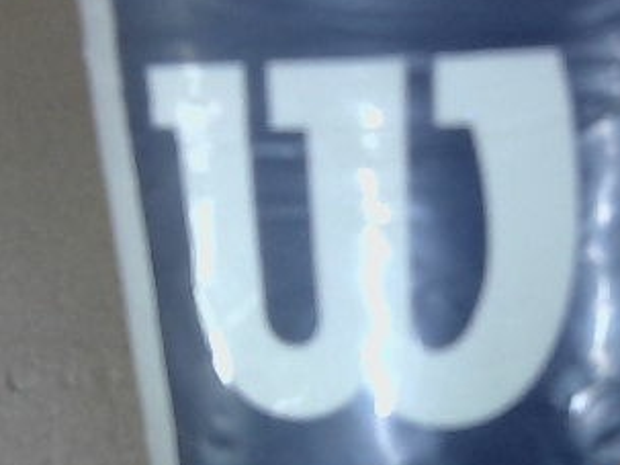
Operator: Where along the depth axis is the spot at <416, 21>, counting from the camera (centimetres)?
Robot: Looking through the camera, the spot at <416, 21> is about 10.1 centimetres away.
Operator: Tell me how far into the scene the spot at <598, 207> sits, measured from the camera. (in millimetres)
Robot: In camera coordinates, the spot at <598, 207> has a depth of 107 millimetres.
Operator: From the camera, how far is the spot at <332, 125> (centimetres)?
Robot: The range from the camera to the spot at <332, 125> is 10.5 centimetres.
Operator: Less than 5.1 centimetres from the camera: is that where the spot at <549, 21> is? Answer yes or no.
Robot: no
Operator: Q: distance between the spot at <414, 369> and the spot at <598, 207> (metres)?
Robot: Between the spot at <414, 369> and the spot at <598, 207>, the distance is 0.028 metres.
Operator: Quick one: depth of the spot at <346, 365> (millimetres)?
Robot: The distance from the camera to the spot at <346, 365> is 110 millimetres.
